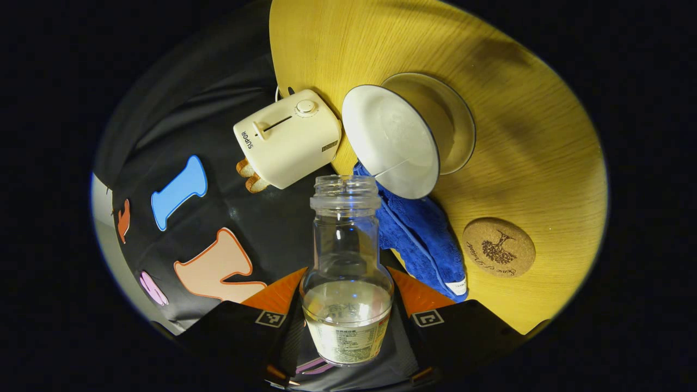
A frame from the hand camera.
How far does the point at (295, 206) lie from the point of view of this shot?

Looks like 426 mm.

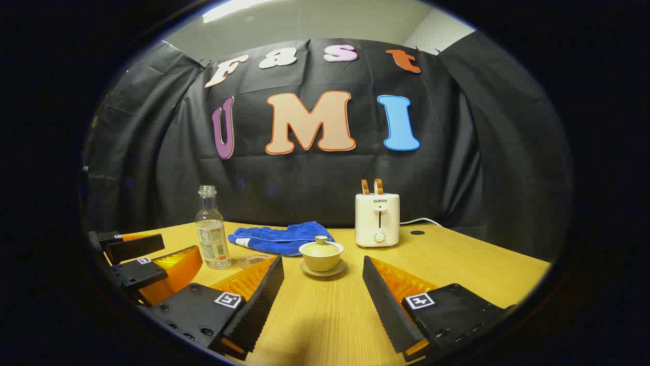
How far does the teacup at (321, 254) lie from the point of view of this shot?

Looks like 286 mm.

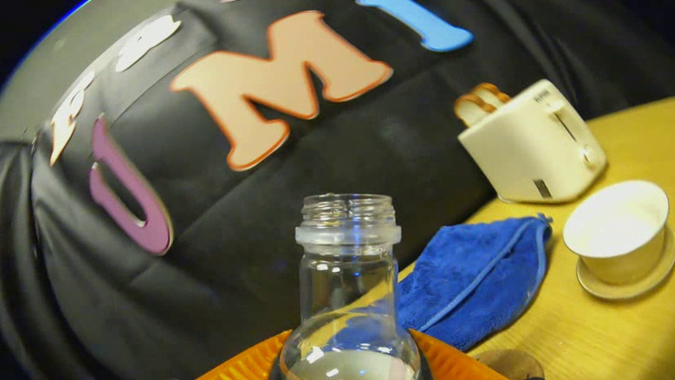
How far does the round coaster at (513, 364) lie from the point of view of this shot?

Looks like 110 mm.

